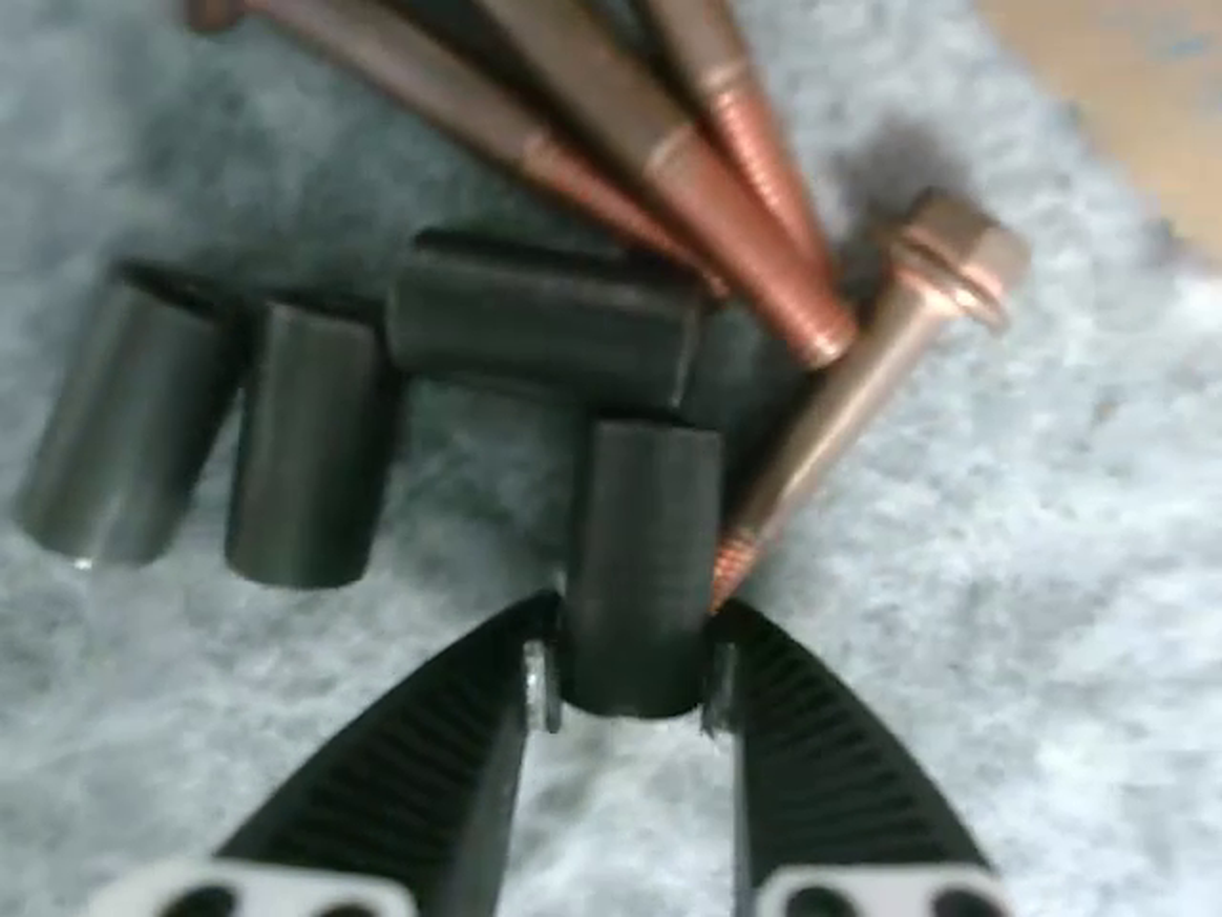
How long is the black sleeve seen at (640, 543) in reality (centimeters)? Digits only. 3.4
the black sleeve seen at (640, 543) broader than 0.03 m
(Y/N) N
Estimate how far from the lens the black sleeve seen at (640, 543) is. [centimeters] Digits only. 9.6
